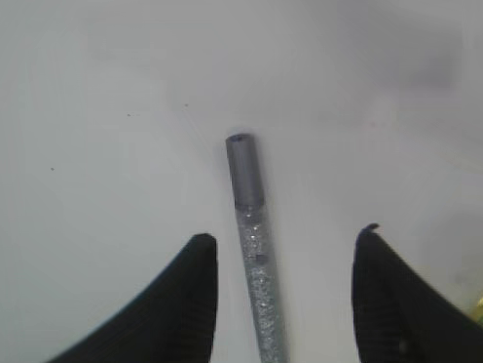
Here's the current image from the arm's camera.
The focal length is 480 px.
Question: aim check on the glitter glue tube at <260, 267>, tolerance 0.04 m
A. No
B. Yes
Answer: A.

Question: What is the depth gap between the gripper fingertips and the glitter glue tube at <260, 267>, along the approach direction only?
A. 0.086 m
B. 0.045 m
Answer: A.

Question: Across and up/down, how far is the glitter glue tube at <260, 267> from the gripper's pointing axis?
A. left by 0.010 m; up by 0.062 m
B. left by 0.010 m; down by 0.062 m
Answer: B.

